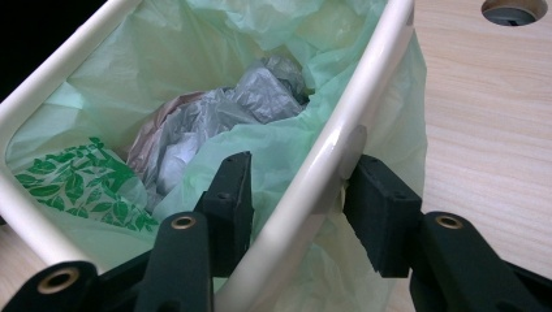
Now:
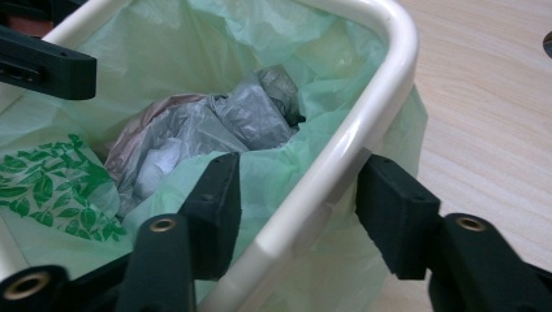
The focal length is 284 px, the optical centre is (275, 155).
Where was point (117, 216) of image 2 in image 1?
[146, 210]
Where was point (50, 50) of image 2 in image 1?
moved
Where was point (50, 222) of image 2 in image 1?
[86, 216]
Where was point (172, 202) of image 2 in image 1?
[202, 182]
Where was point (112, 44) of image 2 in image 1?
[122, 49]
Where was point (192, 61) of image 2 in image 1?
[195, 62]
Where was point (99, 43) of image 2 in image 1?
[111, 48]
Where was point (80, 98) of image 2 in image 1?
moved
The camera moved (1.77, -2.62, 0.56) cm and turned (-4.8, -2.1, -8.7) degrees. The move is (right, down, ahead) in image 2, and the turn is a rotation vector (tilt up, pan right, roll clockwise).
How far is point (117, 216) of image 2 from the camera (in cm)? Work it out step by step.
Match in image 1: (146, 210)
Lens distortion: small
Corrected for the turn = (146, 210) rotated by (4.8, 2.1, 8.7) degrees = (155, 166)
Shift in y = 166 - 216 = -50 px
Pixels from centre = 166 - 155 = 11 px
Depth = (focal length × move down - pixels from centre × move ahead) / shift = (284 × (-2.62) - 11 × 0.56) / (-50) = (-744.08 - 6.16) / (-50) = -750.24 / (-50) = 15.0 cm
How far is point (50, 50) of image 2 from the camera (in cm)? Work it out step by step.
Match in image 1: it moved, so can't triangulate
Estimated depth ≈ 11.9 cm
